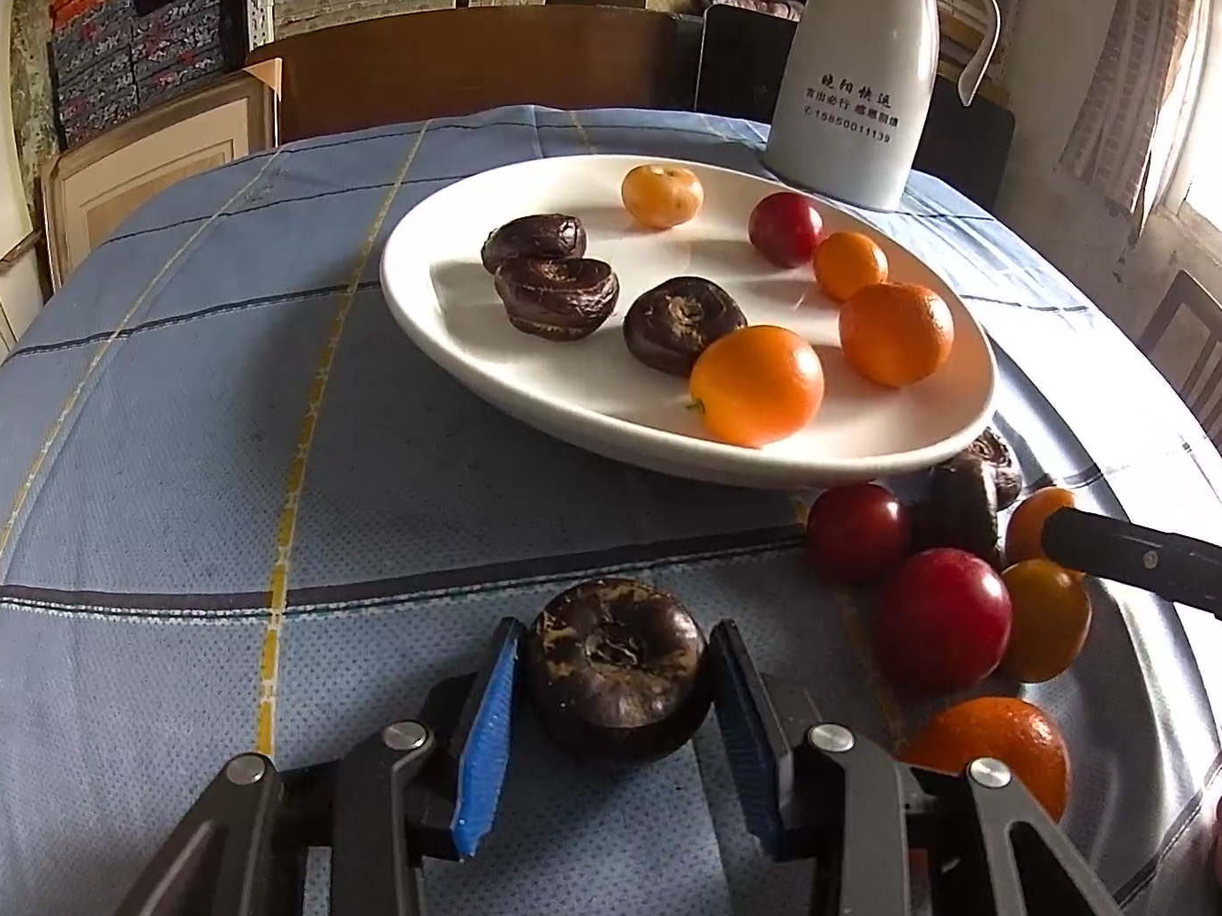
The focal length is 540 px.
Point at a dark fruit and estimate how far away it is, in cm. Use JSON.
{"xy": [613, 655], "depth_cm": 10.7}
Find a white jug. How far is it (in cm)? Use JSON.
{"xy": [853, 97], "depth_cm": 32.4}
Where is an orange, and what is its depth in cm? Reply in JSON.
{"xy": [898, 329], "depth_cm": 17.2}
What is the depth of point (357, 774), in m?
0.065
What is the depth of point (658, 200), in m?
0.248
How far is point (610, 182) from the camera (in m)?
0.274
